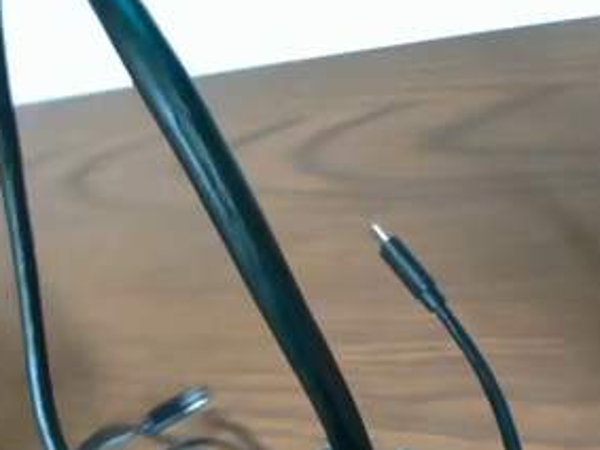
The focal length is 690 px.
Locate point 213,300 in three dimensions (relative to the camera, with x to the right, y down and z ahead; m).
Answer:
(-0.061, 0.054, 0.496)

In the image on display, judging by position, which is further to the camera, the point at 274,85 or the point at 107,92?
the point at 107,92

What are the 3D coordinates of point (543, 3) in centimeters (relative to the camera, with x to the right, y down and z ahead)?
(18.8, -17.0, 52.5)

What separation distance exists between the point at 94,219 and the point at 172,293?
4.31 inches

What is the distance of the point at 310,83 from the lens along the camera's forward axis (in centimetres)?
57.9

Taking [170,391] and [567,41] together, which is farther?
[567,41]

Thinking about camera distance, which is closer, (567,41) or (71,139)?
(567,41)

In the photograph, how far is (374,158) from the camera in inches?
20.45

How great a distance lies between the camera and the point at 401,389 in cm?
41.9

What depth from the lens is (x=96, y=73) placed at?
637 millimetres

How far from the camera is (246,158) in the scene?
21.93 inches

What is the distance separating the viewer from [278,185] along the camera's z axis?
533 millimetres

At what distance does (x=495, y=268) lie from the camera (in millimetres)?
443

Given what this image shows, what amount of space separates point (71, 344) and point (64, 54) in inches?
10.27

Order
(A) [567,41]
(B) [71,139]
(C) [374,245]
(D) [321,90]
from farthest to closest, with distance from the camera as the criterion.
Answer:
(B) [71,139], (D) [321,90], (A) [567,41], (C) [374,245]

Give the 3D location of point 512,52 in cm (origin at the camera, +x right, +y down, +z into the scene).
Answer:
(16.6, -13.4, 53.3)

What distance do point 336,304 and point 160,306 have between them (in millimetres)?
133

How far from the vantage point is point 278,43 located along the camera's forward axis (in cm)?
58.5

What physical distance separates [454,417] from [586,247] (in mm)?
140

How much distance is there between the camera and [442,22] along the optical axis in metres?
0.550

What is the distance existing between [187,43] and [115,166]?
0.120 m

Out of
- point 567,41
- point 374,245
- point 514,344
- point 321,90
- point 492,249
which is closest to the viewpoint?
point 514,344

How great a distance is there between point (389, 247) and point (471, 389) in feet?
0.367
